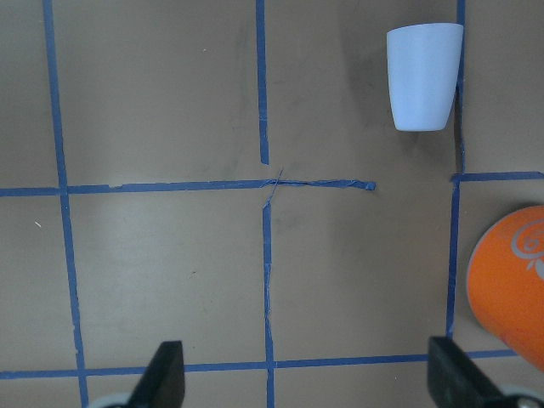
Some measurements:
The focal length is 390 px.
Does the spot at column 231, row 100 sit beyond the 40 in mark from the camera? nope
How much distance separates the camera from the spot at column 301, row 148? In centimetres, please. around 47.6 cm
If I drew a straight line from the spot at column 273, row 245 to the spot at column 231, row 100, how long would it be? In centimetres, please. around 18.2 cm
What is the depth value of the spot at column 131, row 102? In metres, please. around 0.463 m
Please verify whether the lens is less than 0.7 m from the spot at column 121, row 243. yep
